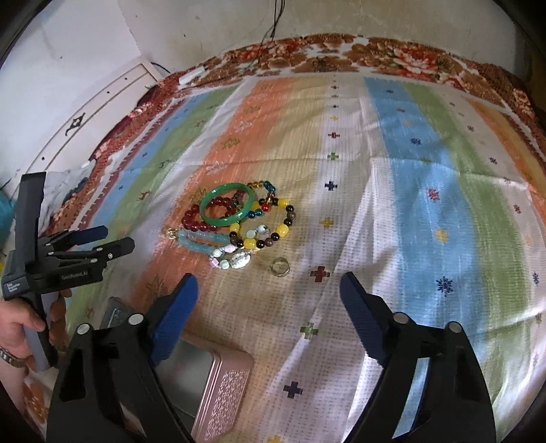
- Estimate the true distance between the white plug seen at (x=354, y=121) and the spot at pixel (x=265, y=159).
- I don't see a white plug.
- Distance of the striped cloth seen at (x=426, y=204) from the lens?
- The striped cloth seen at (x=426, y=204) has a depth from the camera of 20.6 cm.
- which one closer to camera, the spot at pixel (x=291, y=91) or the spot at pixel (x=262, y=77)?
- In the comparison between the spot at pixel (x=291, y=91) and the spot at pixel (x=262, y=77), the closer to the camera is the spot at pixel (x=291, y=91).
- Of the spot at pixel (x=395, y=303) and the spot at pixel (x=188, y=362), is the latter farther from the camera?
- no
